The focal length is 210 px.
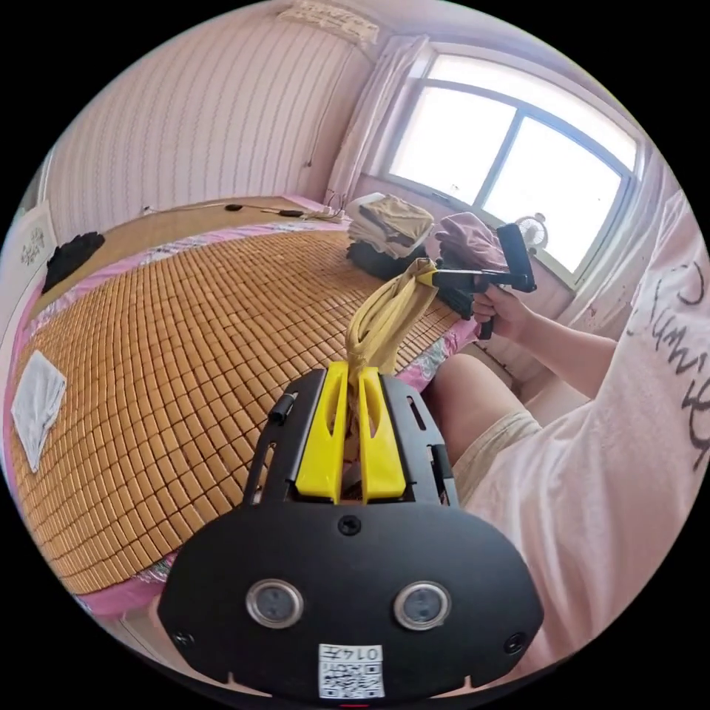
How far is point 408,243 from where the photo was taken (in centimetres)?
60.9

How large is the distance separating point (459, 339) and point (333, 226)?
0.95 meters

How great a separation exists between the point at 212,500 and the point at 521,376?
210.1 centimetres

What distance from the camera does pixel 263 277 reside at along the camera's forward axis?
542 millimetres

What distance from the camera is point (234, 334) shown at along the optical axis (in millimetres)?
381

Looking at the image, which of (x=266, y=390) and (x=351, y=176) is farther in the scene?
(x=351, y=176)

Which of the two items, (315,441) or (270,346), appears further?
(270,346)

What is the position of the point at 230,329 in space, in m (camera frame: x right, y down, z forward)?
(-0.267, -0.070, 0.387)

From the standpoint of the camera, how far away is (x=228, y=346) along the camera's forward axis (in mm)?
358

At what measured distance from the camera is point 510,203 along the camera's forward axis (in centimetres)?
108.3

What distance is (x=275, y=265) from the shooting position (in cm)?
60.4

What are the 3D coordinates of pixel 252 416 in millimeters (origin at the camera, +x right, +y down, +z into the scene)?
(-163, 82, 293)

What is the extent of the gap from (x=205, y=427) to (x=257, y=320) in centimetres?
25.6

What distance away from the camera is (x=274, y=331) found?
0.42m

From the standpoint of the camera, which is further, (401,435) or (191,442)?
(191,442)

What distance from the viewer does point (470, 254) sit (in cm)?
64.0

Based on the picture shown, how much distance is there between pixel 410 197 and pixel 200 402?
2077mm
